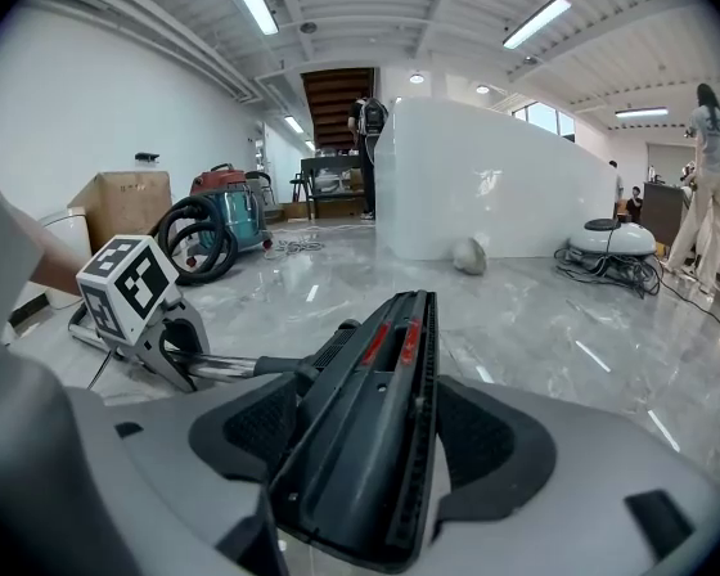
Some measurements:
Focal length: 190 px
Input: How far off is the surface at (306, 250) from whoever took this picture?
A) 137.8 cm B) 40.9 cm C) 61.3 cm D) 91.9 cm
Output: D
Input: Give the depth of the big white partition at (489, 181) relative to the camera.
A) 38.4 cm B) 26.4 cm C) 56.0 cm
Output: C
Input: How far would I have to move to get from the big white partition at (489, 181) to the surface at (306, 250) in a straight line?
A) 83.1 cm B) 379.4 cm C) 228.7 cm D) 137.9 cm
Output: A
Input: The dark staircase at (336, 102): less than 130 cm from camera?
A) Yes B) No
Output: B
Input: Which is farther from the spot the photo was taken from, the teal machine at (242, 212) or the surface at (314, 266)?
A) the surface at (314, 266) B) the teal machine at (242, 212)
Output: B
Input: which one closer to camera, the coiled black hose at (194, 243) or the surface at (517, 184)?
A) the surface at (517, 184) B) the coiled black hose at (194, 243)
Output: A
